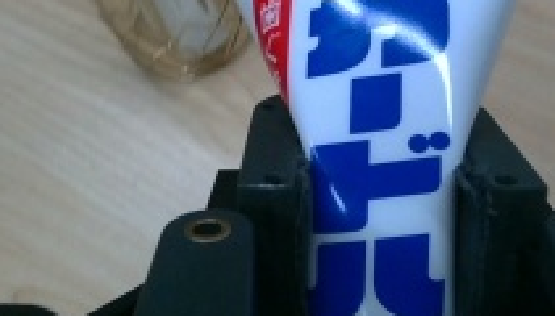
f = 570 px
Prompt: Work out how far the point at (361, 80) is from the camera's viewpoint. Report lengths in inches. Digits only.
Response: 3.2

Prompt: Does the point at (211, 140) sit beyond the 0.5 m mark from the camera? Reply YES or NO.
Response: NO

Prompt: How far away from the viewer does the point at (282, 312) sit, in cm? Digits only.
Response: 8.1

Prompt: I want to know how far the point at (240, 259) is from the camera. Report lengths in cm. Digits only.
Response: 6.6

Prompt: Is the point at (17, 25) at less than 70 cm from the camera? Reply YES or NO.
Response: YES

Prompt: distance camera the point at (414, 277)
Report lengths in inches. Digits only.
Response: 3.2

